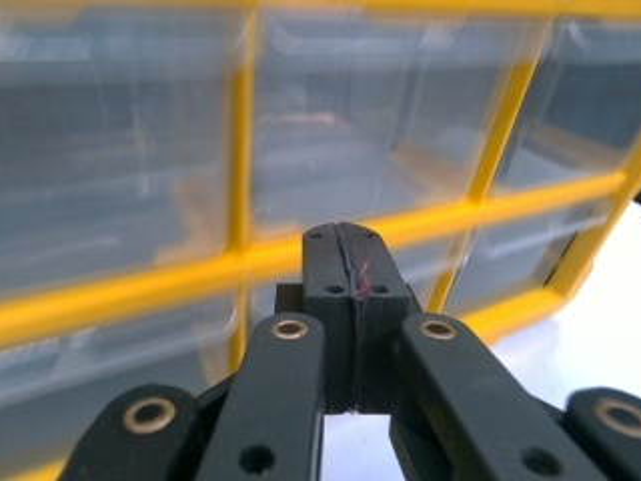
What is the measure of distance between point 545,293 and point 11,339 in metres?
0.323

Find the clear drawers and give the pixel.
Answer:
(391,111)

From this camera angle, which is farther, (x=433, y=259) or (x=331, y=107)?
(x=433, y=259)

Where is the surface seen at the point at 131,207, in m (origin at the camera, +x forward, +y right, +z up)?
(0.132, -0.059, 0.010)

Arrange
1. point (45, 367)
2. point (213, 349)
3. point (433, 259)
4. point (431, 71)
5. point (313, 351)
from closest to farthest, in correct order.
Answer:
point (313, 351) < point (45, 367) < point (431, 71) < point (213, 349) < point (433, 259)

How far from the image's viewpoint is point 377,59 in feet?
0.453

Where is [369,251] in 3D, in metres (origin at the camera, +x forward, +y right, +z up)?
(0.109, 0.012, -0.003)

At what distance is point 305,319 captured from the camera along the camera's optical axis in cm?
7.8

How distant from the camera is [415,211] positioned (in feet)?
0.663

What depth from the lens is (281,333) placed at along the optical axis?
0.253 feet

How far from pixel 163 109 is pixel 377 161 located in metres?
0.085

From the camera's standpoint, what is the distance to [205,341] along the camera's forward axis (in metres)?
0.162

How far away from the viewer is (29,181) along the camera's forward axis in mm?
114

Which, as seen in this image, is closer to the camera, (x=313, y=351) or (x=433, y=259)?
(x=313, y=351)

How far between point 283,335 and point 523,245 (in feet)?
0.685

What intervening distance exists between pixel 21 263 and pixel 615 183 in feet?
0.996

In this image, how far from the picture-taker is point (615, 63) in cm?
20.5

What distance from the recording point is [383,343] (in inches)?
3.40
